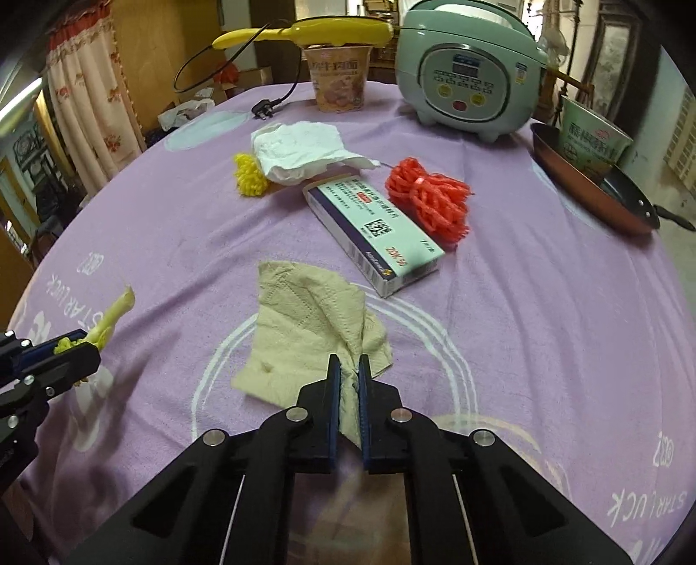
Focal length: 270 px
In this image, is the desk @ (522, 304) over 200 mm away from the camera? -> no
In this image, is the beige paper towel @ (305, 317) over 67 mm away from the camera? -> yes
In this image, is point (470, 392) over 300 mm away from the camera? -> no
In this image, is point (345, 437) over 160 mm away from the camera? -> no
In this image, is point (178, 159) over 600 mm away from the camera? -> no
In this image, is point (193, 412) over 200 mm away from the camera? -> no
